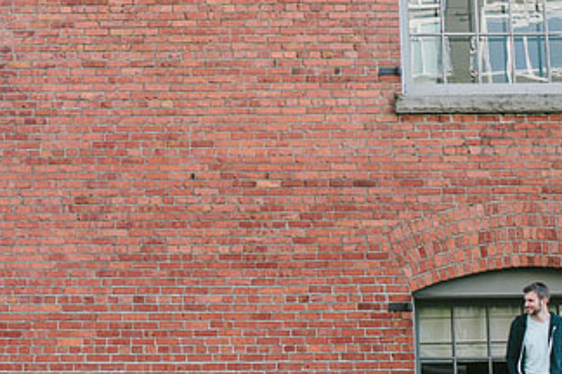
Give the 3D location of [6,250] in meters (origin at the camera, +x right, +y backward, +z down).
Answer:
(-2.27, -7.93, 0.53)

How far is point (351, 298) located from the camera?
27.1ft

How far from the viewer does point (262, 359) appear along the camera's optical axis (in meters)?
8.15

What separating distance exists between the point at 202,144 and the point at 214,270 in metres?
1.05

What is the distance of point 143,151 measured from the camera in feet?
26.5

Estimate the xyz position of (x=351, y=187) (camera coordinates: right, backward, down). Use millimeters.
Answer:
(573, -8296, -1)

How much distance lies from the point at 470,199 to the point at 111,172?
301 centimetres

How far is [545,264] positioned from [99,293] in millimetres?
3660

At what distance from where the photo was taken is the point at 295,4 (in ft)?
27.3

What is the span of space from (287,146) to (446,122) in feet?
4.50

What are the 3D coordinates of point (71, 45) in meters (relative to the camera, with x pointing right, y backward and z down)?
(-1.78, -8.09, -1.20)

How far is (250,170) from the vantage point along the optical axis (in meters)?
8.19

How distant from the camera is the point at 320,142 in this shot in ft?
27.2

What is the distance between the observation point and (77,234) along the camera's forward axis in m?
8.01

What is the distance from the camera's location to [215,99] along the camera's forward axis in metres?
8.19

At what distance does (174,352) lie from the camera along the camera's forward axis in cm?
805

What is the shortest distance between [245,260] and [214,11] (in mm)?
2125

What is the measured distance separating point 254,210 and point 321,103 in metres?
1.08
